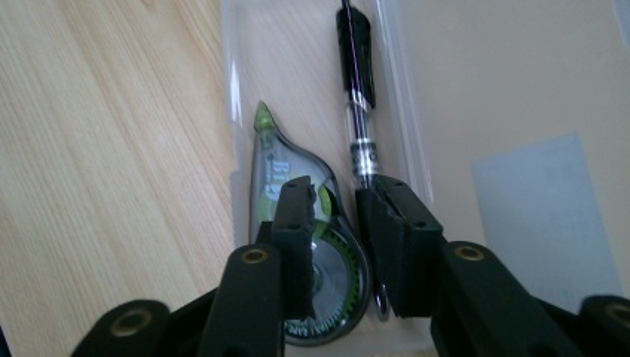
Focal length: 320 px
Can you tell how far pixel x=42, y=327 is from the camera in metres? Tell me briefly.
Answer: Maybe 0.141 m.
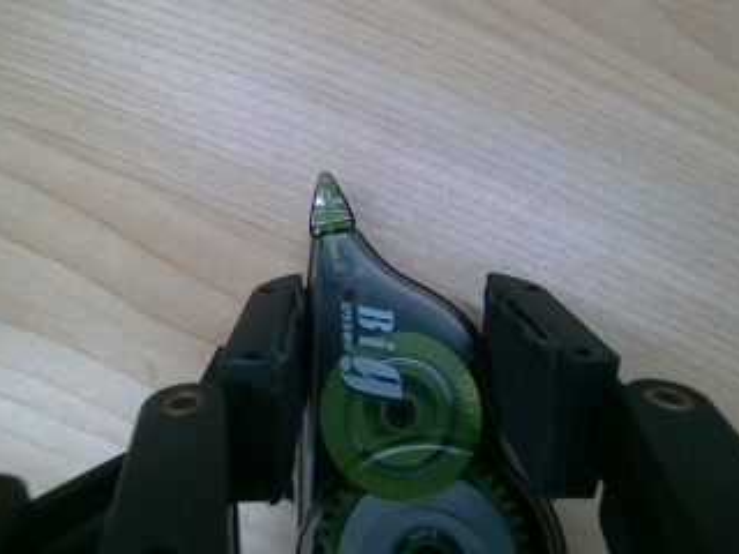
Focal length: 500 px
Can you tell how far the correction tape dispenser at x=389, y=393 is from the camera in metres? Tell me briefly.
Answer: Maybe 0.082 m.
